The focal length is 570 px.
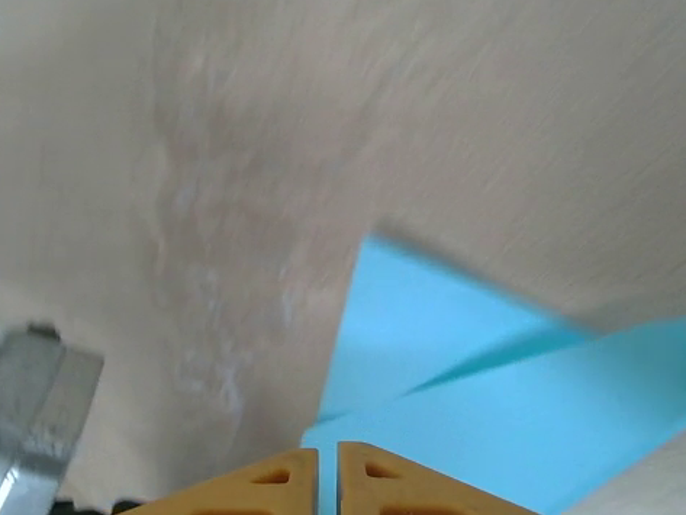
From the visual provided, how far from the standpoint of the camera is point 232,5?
18.3cm

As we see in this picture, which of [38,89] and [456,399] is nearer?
[456,399]

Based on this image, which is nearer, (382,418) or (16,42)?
(382,418)

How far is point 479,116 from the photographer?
0.131m

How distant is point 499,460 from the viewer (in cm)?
13.3

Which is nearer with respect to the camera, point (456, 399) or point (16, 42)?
point (456, 399)

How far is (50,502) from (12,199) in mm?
253

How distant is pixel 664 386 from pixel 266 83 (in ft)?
0.435

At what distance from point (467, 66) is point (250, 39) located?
7.8 cm

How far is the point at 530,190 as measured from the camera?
0.408ft

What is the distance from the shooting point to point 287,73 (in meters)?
0.169

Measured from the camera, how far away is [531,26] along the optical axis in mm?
122

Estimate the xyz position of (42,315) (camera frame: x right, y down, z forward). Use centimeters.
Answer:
(-16.1, 3.1, 30.0)

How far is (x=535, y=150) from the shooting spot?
0.403 ft

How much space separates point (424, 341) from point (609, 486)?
0.051 m

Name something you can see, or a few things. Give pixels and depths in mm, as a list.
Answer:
- paper (503, 401): 132 mm

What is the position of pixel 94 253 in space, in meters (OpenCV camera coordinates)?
(-0.113, -0.002, 0.255)

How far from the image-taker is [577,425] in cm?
12.1
